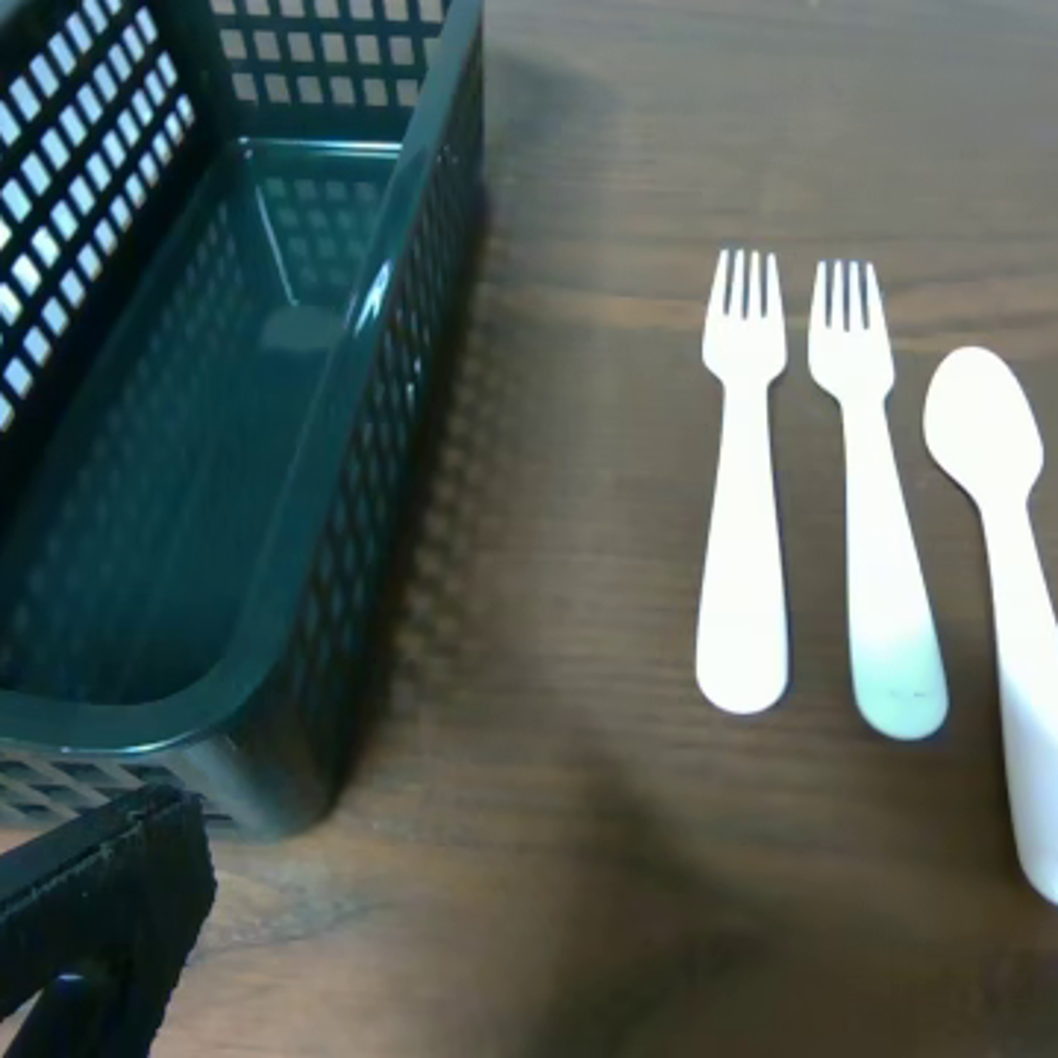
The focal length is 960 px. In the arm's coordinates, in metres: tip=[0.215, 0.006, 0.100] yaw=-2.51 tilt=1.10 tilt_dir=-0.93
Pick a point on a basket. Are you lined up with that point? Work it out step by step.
Basket: at (101, 442)
Where the gripper would land if it went straight down: below the image
Offset right in the image ≈ -0.158 m
Offset up in the image ≈ 0.154 m
Image right, in the arm's axes = (cos(yaw), sin(yaw)) = (cos(-2.51), sin(-2.51)) = (-0.807, -0.590)
Image up, in the arm's axes = (-sin(yaw), cos(yaw)) = (0.590, -0.807)
Move = offset right * image right + offset up * image up = -0.158 * (-0.807, -0.590) + 0.154 * (0.590, -0.807) = (0.218, -0.031) m
Goal = tip + move = (0.215, 0.006) + (0.218, -0.031) = (0.433, -0.025) m
Distance to move = sqrt(0.218^2 + (-0.031)^2) = 0.220 m
Lined up (within 0.02 m)? 0.220 >= 0.02, so no
